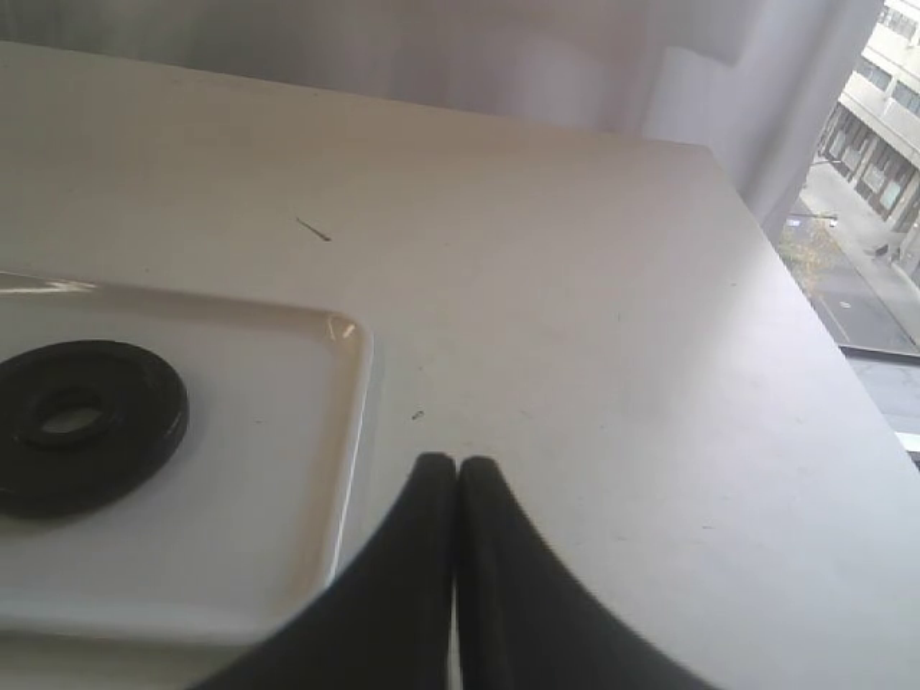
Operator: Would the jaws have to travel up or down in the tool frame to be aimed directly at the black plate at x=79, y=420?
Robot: Down.
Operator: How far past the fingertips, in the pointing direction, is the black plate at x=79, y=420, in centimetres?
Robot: Approx. 18.5 centimetres.
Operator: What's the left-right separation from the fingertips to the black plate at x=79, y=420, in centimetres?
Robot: 16.7 centimetres left.
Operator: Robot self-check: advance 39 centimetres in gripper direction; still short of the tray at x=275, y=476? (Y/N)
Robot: N.
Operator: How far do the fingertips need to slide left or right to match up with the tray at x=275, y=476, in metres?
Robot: 0.081 metres left.
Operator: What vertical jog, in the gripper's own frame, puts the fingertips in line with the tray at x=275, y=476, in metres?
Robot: 0.110 metres down.
